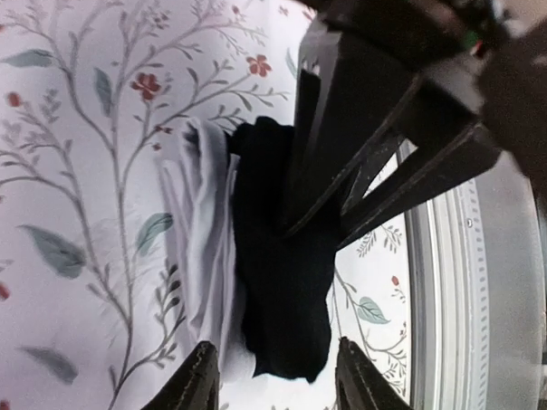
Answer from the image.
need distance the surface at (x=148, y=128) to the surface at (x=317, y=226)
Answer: about 8.8 cm
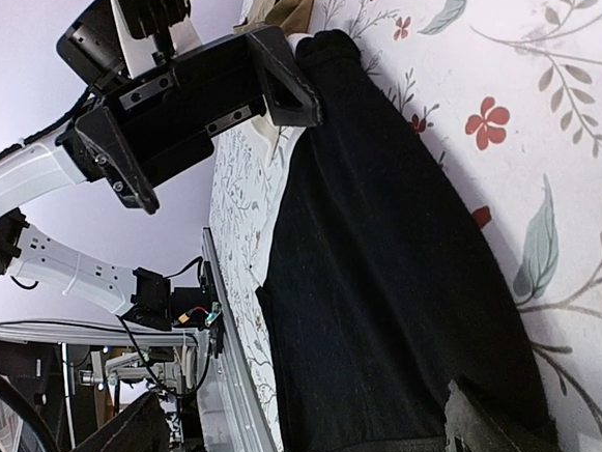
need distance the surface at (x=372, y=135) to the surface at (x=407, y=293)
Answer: about 6.2 cm
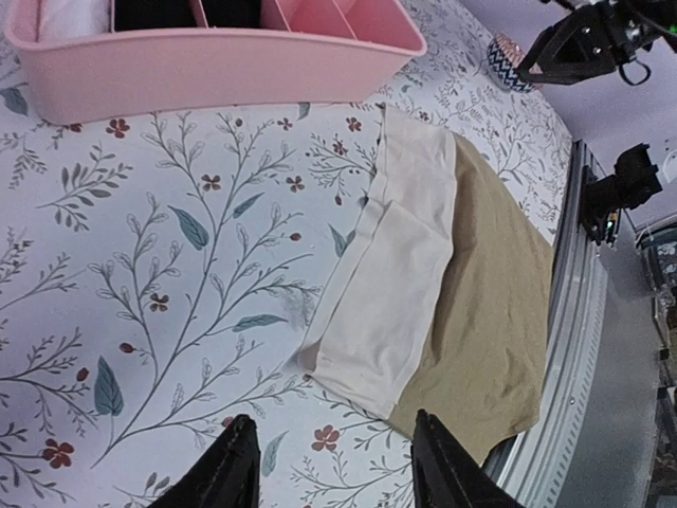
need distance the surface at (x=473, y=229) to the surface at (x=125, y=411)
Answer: about 30.1 cm
